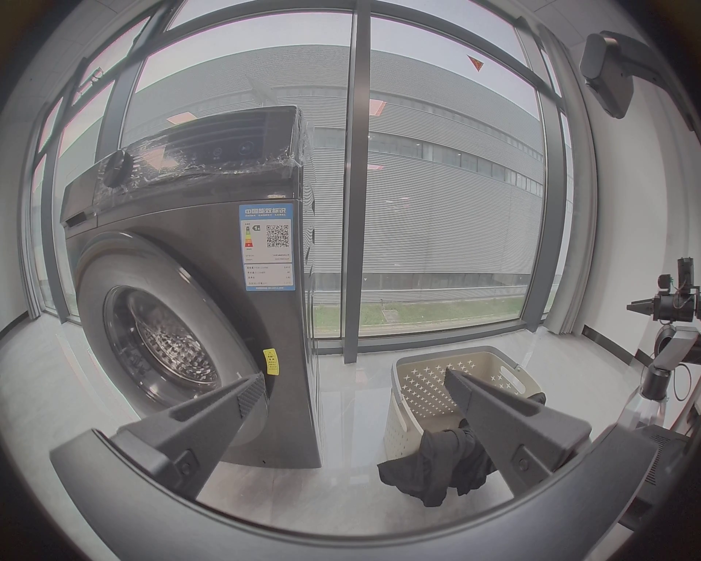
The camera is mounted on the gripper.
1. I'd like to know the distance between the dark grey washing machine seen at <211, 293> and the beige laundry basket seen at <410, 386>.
Around 558 mm, point to point.
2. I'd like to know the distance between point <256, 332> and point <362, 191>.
Around 622 mm, point to point.
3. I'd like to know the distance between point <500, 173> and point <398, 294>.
Around 981 mm, point to point.
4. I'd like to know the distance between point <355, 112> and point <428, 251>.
Around 733 mm, point to point.
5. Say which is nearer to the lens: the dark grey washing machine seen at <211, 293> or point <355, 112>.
Pretty sure it's the dark grey washing machine seen at <211, 293>.
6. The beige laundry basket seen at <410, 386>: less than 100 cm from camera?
yes
